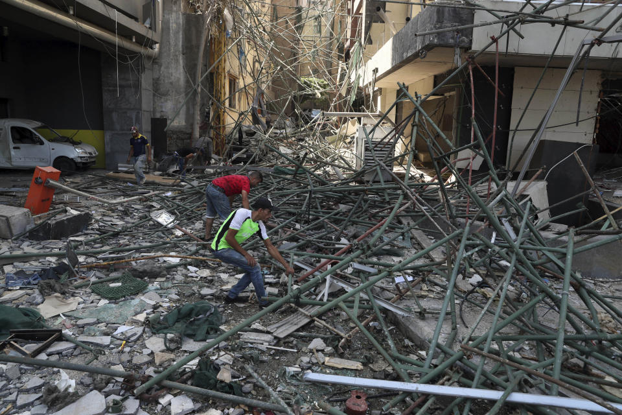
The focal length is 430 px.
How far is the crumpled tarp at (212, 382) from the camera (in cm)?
297.1
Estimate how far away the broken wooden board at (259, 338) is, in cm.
374.2
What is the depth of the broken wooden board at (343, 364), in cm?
340.4
